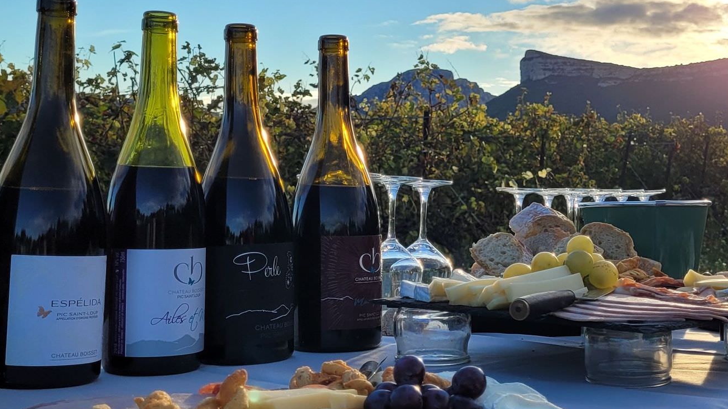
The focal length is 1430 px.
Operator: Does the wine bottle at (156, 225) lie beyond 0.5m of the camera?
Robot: yes
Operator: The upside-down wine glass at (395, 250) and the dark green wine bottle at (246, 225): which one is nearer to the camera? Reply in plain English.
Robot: Comparing how far the upside-down wine glass at (395, 250) and the dark green wine bottle at (246, 225) are from the camera, the nearer is the dark green wine bottle.
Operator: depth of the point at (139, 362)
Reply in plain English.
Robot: From the lens, the point at (139, 362) is about 1.167m away.
